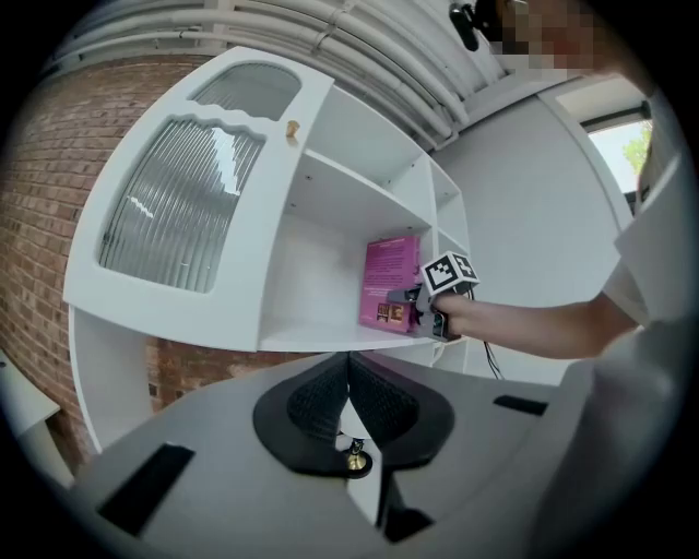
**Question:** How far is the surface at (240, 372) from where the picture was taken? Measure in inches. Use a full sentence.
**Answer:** Along the camera's viewing axis, the surface at (240, 372) is 15.5 in out.

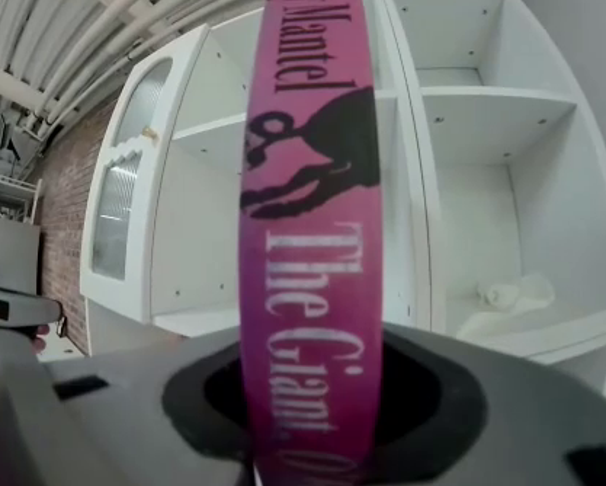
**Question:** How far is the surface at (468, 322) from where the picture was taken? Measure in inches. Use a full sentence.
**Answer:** Along the camera's viewing axis, the surface at (468, 322) is 7.8 in out.

